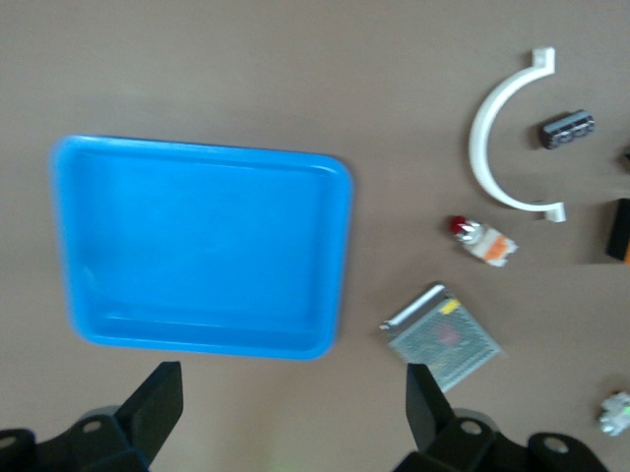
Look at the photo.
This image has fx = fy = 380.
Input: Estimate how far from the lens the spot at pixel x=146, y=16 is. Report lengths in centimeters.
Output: Somewhere near 40.3 cm.
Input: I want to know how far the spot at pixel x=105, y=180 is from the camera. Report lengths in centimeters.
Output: Somewhere near 45.2 cm.
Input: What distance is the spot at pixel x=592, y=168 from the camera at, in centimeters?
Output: Close to 46.0 cm.
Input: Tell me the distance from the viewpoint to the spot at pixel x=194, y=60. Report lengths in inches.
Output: Around 16.4 in.
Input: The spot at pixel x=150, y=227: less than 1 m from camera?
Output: Yes.
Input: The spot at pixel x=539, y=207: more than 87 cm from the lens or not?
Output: No.
